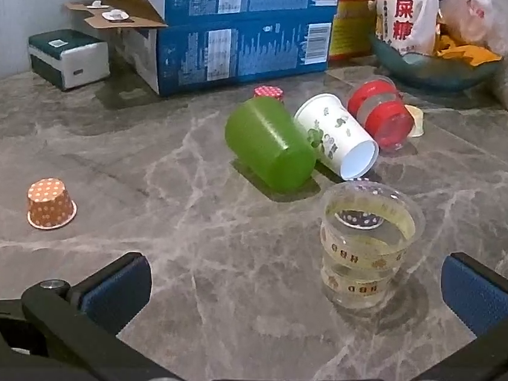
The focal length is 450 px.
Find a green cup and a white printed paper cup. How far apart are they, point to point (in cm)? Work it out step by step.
Green cup: pixel (271, 146), depth ~ 42.7 cm
White printed paper cup: pixel (338, 137), depth ~ 45.6 cm
Offset across the image ~ 6.7 cm
Depth offset = 45.6 - 42.7 = 2.9 cm
Distance = sqrt(offset across the image**2 + depth offset**2) = sqrt(6.7**2 + 2.9**2) = 7.3 cm
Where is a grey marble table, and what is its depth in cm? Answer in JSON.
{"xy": [114, 149], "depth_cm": 48.9}
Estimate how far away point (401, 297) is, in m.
0.335
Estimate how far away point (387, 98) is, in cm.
53.4
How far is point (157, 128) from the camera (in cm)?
54.1
